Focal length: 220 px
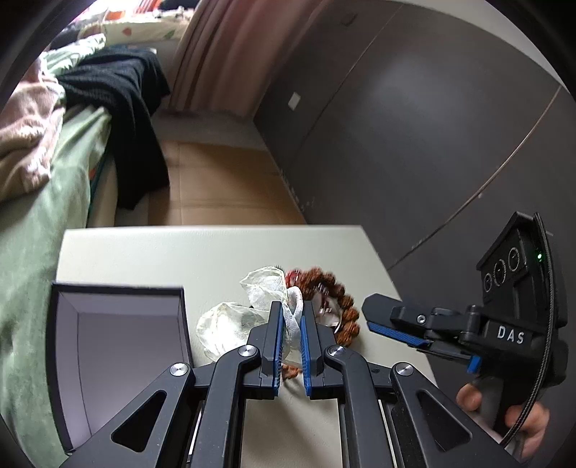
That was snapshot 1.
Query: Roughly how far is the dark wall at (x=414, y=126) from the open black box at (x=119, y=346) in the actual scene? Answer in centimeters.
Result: 84.9 centimeters.
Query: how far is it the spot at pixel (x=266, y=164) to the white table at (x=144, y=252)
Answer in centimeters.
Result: 112.6 centimeters.
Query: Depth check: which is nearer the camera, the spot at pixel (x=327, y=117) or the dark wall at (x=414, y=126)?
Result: The dark wall at (x=414, y=126).
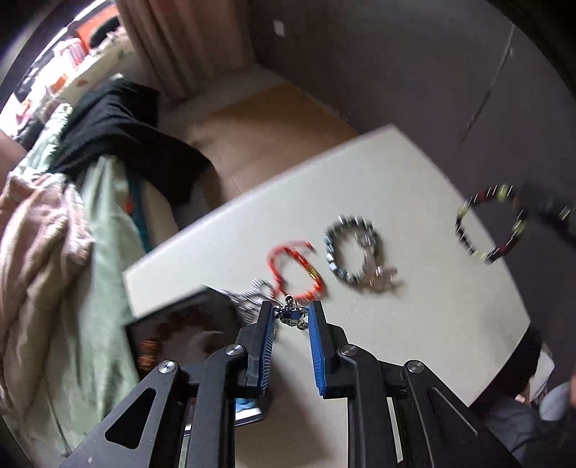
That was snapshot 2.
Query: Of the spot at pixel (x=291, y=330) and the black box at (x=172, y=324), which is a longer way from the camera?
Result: The spot at pixel (x=291, y=330).
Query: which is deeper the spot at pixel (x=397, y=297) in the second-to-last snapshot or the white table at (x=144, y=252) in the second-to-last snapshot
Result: The spot at pixel (x=397, y=297) in the second-to-last snapshot.
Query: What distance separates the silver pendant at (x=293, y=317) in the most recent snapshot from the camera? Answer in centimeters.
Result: 12.5 centimeters.
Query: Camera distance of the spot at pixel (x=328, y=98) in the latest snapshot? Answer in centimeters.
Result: 84.6 centimeters.
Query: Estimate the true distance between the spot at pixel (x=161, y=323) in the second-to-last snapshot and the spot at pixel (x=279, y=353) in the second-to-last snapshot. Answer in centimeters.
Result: 13.2 centimeters.
